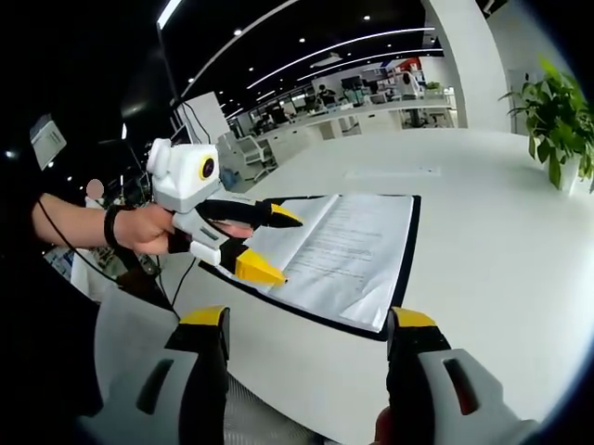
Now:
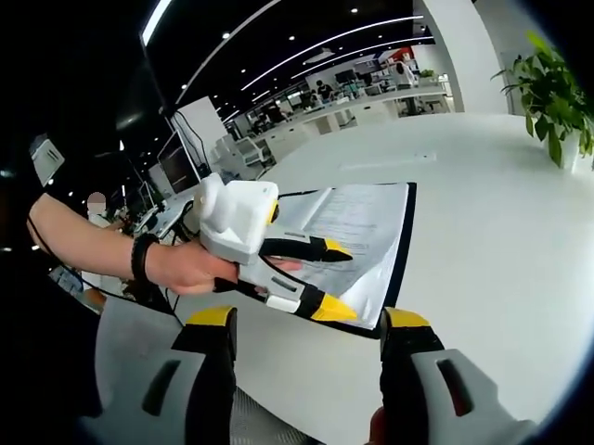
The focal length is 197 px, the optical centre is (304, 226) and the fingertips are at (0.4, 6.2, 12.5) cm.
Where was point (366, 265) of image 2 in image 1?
[372, 271]
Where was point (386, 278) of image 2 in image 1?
[391, 285]
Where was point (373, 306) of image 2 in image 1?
[379, 311]
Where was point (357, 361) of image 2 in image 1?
[362, 360]
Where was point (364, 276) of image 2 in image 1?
[370, 282]
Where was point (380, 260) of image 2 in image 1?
[386, 268]
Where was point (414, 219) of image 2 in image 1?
[418, 230]
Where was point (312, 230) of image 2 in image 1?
[320, 235]
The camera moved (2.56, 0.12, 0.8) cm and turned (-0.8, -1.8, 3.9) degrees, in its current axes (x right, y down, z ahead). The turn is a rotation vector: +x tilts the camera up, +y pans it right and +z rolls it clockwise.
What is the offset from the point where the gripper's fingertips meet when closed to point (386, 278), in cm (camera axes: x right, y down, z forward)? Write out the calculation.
Match in image 1: (391, 285)
Lens distortion: too large to triangulate
Depth ≈ 22.3 cm
Right of the camera ≈ 10.2 cm
Down from the camera ≈ 6.4 cm
From the fingertips = (right, down, depth) - fingertips = (10.2, 6.4, 22.3) - (0.4, 6.2, 12.5) = (9.8, 0.2, 9.8) cm
Between the fingers? no
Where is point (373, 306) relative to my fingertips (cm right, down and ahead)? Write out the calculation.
Match in image 1: (379, 311)
Lens distortion: too large to triangulate
Depth ≈ 20.2 cm
Right of the camera ≈ 7.9 cm
Down from the camera ≈ 9.1 cm
From the fingertips = (right, down, depth) - fingertips = (7.9, 9.1, 20.2) - (0.4, 6.2, 12.5) = (7.5, 2.9, 7.7) cm
Between the fingers? no
